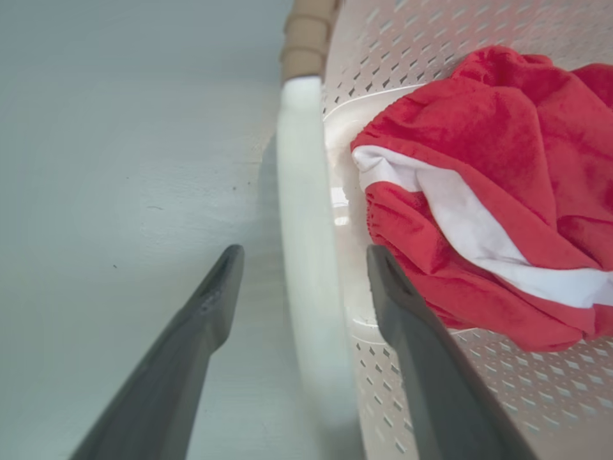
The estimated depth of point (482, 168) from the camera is 0.16 meters.
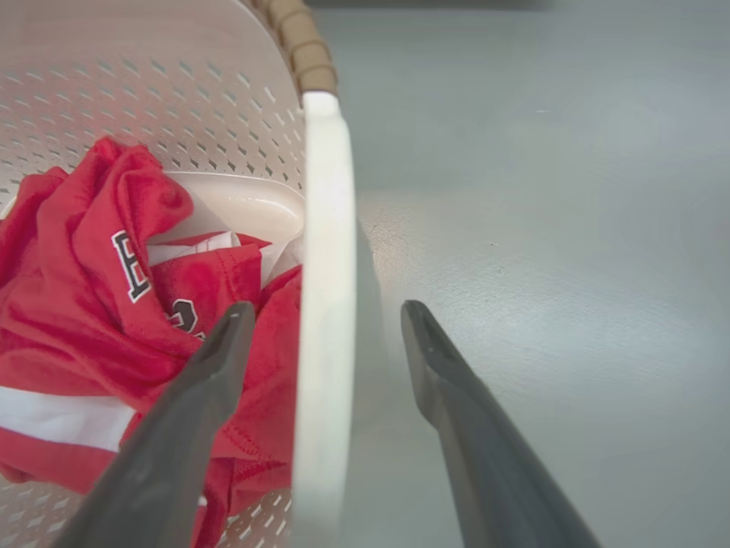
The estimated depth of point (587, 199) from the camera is 0.22 meters.
